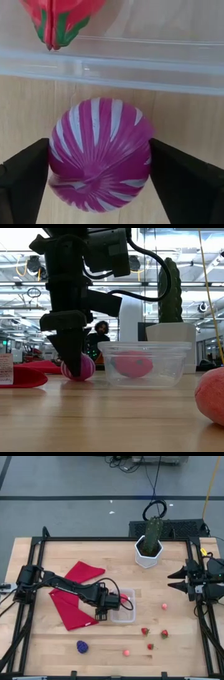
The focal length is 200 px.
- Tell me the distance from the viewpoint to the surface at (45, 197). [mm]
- approx. 135 millimeters
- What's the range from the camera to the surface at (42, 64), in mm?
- approx. 116 millimeters
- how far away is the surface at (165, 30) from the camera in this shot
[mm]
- approx. 109 millimeters
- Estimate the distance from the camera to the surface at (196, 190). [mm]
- approx. 71 millimeters
